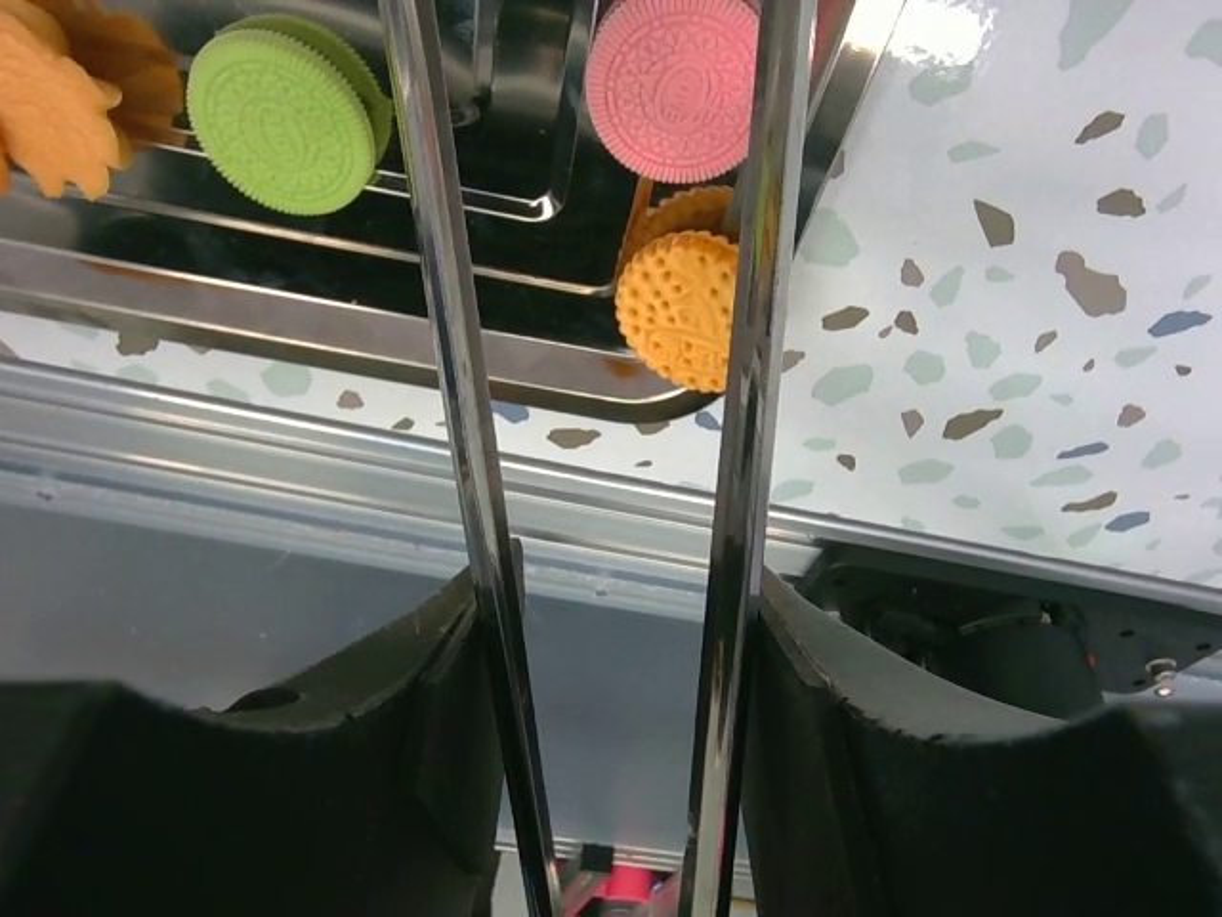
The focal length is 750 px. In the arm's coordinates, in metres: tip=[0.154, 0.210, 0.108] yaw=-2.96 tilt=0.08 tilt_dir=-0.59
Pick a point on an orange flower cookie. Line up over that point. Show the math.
Orange flower cookie: at (676, 285)
Going straight down, the gripper lands at: (641, 300)
Gap right in the picture: about 0.009 m
Gap up in the picture: about 0.006 m
Picture right, in the arm's axes = (cos(yaw), sin(yaw)) = (cos(-2.96), sin(-2.96)) = (-0.984, -0.181)
Picture up, in the arm's axes = (-sin(yaw), cos(yaw)) = (0.181, -0.984)
Move = gap right * picture right + gap up * picture up = 0.009 * (-0.984, -0.181) + 0.006 * (0.181, -0.984) = (-0.008, -0.008) m
Target = tip + move = (0.154, 0.210) + (-0.008, -0.008) = (0.146, 0.202) m
Length of the move = sqrt((-0.008)^2 + (-0.008)^2) = 0.011 m
Already lined up (within 0.02 m)? 0.011 < 0.02, so yes
